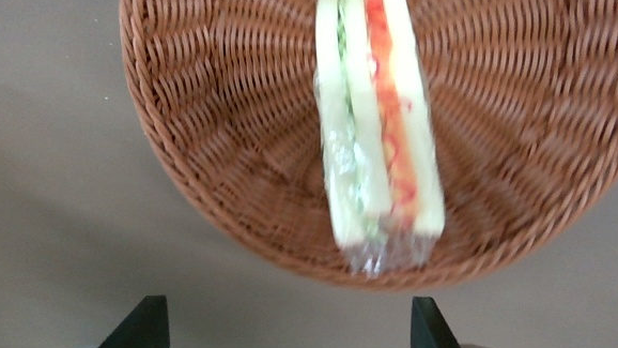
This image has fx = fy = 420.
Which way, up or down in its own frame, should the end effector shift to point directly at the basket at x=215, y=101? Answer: up
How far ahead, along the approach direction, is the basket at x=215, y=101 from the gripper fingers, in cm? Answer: around 13 centimetres
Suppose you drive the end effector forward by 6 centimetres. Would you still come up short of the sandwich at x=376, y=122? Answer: no
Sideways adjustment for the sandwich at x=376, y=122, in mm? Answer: 37 millimetres to the right
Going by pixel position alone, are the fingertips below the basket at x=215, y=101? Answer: yes
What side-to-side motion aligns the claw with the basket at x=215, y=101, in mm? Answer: 60 millimetres to the left
